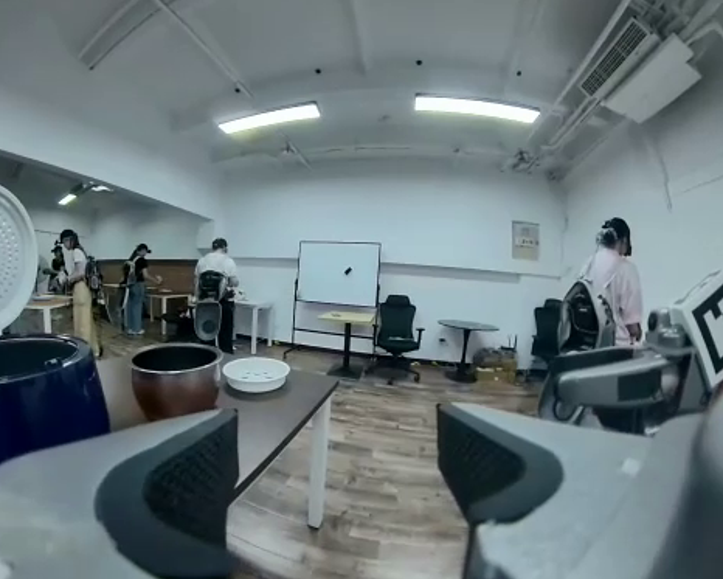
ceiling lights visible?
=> yes
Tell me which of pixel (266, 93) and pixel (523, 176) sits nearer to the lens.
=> Between pixel (266, 93) and pixel (523, 176), the one closer to the camera is pixel (266, 93).
